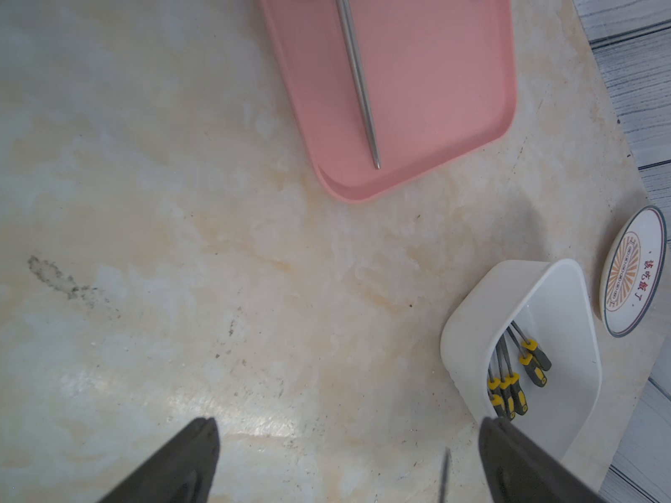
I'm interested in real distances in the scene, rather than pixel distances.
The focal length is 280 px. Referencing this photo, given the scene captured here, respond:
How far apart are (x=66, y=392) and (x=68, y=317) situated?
0.043 meters

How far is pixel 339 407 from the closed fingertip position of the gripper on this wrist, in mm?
175

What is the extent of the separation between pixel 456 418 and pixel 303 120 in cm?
34.2

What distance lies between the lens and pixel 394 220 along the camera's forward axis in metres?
0.247

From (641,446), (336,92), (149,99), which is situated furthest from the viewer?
(641,446)

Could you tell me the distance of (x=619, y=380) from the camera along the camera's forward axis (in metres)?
0.536

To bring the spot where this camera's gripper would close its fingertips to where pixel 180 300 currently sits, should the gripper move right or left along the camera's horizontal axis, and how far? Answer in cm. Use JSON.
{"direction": "left", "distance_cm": 10.1}

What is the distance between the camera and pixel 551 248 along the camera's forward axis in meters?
0.361

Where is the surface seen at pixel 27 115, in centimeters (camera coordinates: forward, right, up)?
(14.2, -15.1, 6.2)

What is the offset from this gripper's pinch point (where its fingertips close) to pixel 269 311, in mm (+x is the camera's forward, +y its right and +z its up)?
(116, -49, 11)

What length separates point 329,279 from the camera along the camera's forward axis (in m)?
0.227

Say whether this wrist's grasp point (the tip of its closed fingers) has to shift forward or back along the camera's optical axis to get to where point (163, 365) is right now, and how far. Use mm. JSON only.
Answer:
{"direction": "forward", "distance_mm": 89}

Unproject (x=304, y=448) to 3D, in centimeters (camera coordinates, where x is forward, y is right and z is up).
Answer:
(24.0, -2.7, -16.1)

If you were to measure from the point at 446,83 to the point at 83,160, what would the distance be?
10.40 inches

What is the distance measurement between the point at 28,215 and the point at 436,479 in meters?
0.432

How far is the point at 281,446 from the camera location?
0.754 feet

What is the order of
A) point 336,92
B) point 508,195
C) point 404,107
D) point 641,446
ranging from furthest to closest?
point 641,446
point 508,195
point 404,107
point 336,92

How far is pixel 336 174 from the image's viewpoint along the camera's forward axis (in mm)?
215

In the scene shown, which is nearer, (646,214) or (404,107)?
(404,107)

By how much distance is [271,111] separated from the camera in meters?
0.190

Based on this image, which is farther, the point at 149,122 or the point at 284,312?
the point at 284,312

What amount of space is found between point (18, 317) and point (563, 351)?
51.3 centimetres

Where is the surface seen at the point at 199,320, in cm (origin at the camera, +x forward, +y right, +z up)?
(18.9, -9.1, -4.4)

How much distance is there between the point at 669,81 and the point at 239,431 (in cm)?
59.2

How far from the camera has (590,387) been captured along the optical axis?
0.337 m

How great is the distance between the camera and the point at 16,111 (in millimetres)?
140

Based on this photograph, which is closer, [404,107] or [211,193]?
[211,193]
